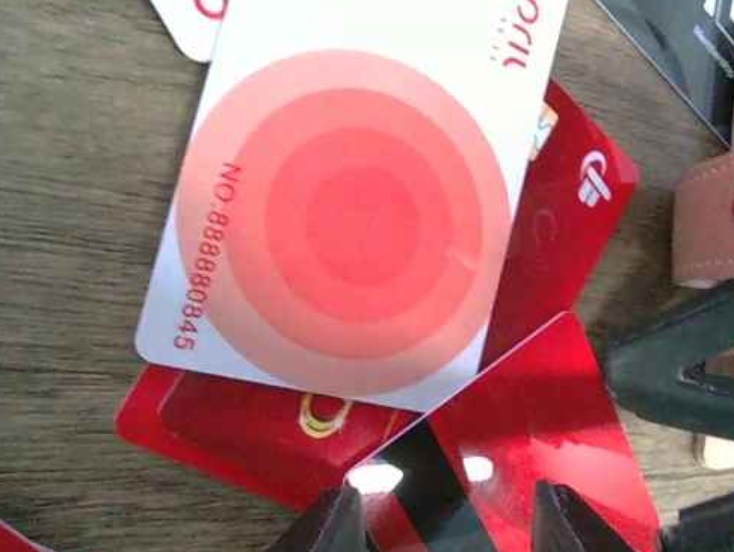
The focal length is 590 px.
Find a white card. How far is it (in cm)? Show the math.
Pixel: (337, 233)
Opposite edges: (198, 114), (518, 193)
Span in pixels = √((518 − 198)² + (193 − 114)²) = 330 px
True span ≈ 5.4 cm
Depth = focal length × true span ÷ span in pixels = 590 × 5.4 ÷ 330 = 9.7 cm
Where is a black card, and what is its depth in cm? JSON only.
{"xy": [683, 5], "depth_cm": 12.7}
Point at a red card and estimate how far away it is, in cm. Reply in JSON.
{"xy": [447, 490], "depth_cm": 10.4}
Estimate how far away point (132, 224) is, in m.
0.080
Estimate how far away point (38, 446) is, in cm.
7.7
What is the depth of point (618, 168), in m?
0.120
